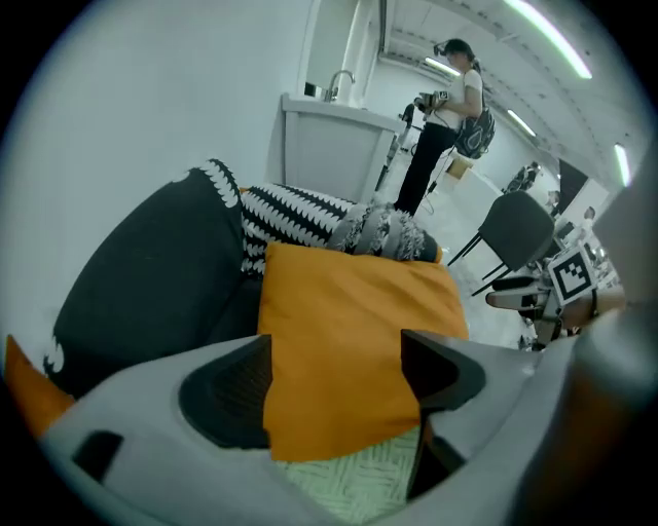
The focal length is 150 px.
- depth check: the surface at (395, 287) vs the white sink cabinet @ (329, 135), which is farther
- The white sink cabinet @ (329, 135).
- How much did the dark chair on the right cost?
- Can't tell from a photo.
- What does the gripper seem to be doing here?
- It seems to be picking up or placing an orange cushion near some other pillows.
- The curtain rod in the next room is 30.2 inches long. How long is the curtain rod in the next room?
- 30.2 inches
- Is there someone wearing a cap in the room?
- Yes, the person standing in the background has a dark cap on.
